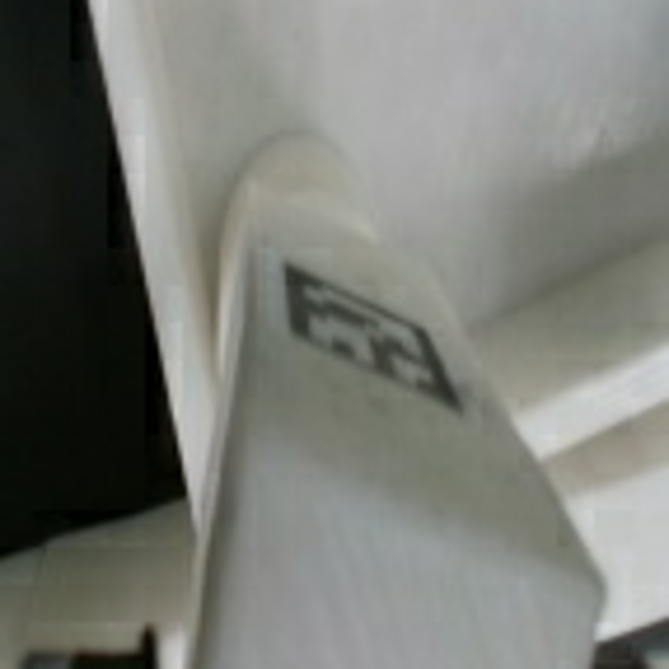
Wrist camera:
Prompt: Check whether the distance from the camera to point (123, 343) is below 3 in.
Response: No

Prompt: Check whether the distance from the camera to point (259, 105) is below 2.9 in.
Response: No

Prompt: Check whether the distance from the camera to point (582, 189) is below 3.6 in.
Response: No

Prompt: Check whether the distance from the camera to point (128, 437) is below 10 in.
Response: Yes

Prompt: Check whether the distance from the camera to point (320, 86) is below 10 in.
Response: Yes

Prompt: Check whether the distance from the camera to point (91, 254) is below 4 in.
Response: No

